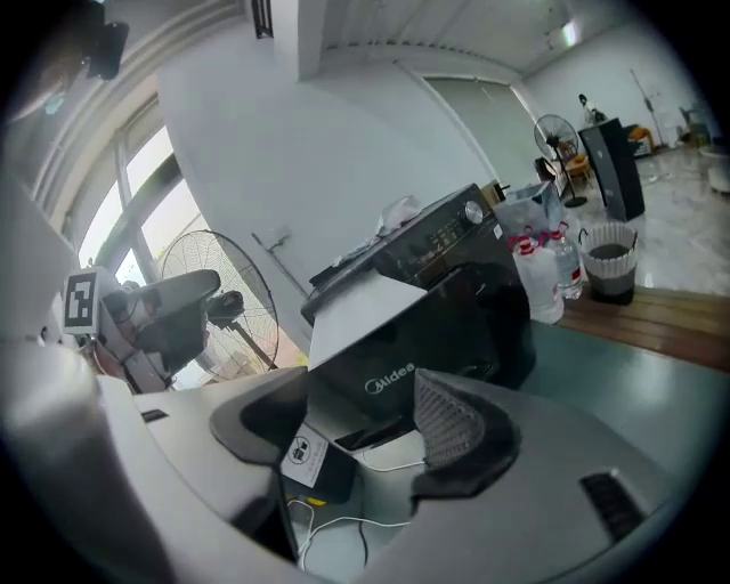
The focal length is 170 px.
camera range to the surface at column 399, row 132: 109.8 cm
farther from viewpoint the surface at column 350, row 261 vs the surface at column 283, row 246: the surface at column 283, row 246
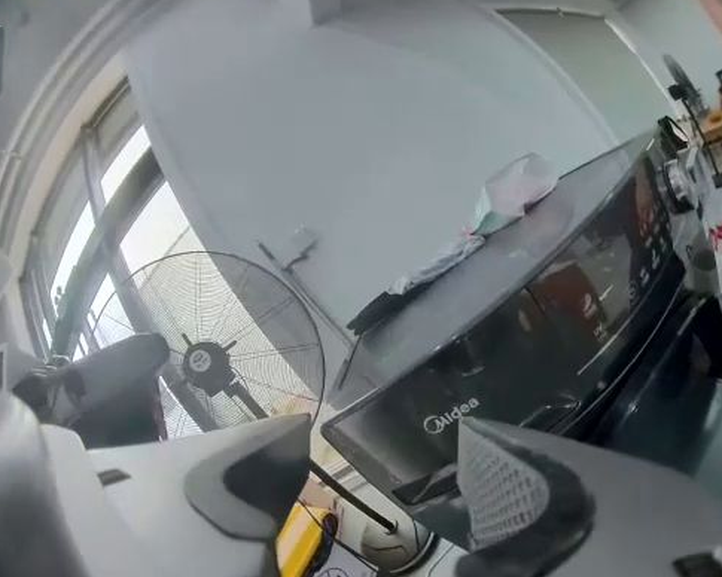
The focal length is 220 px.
camera range to the surface at column 496, row 311: 13.8 cm
farther from viewpoint the surface at column 489, row 317 vs the surface at column 457, row 283: the surface at column 457, row 283
